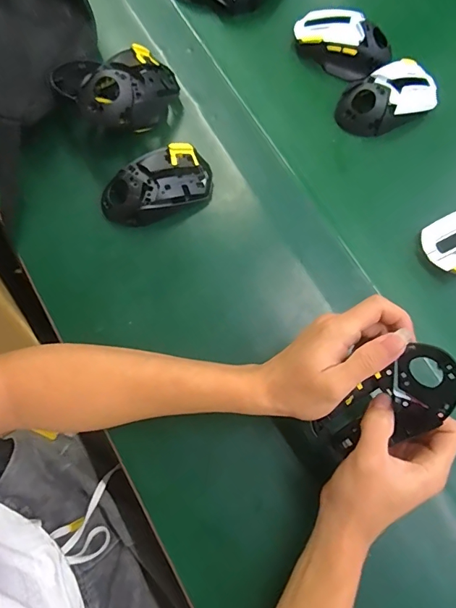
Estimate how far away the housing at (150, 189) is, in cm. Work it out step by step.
Endpoints: (100, 204), (209, 166)
Actual span ≈ 12.4 cm
Apparent span = √((209 - 100)² + (204 - 166)²) = 115 px
Focal length ≈ 420 px
Distance from the camera = focal length · actual span / apparent span = 420 · 12.4 / 115 = 45.3 cm
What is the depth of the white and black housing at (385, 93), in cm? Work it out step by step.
Endpoints: (337, 123), (432, 76)
Actual span ≈ 12.2 cm
Apparent span = √((432 - 337)² + (123 - 76)²) = 106 px
Distance from the camera = focal length · actual span / apparent span = 420 · 12.2 / 106 = 48.3 cm
